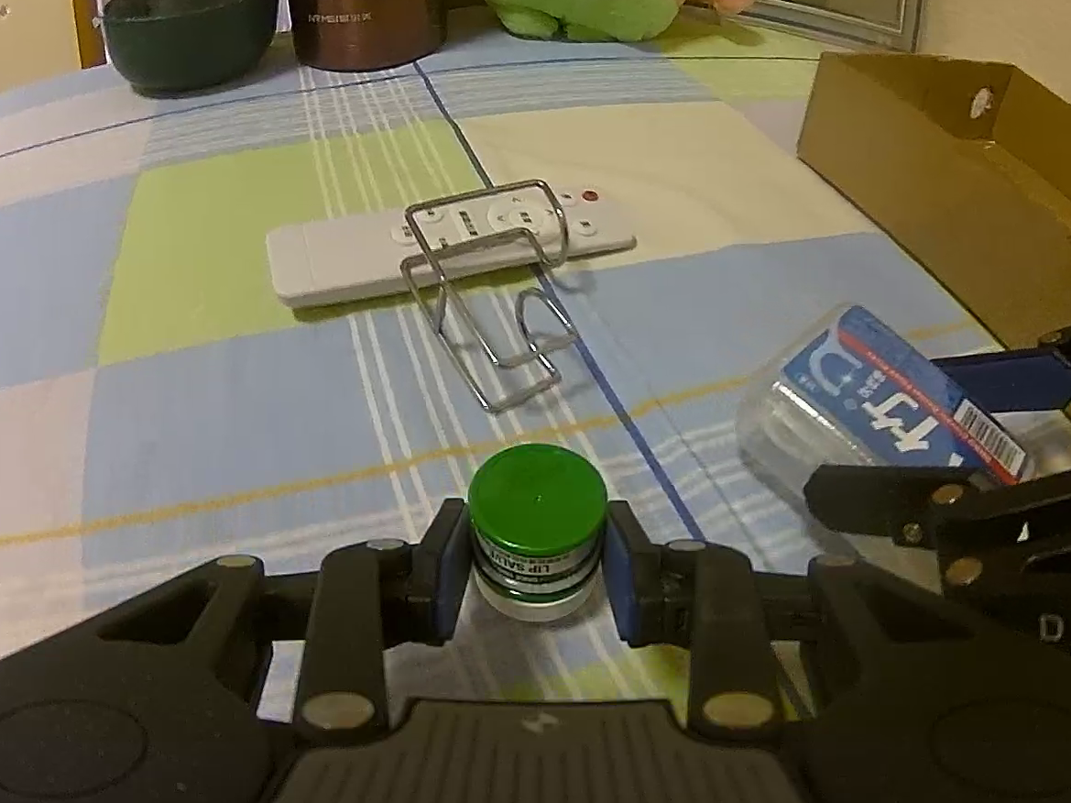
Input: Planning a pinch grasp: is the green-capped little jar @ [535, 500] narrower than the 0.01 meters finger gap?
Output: No
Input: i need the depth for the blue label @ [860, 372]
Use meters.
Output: ~0.174 meters
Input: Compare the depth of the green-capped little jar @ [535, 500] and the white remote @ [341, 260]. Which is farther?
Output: The white remote
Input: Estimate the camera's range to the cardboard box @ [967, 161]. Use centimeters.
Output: ~24.2 centimeters
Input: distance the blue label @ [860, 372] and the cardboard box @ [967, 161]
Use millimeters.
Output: ~144 millimeters
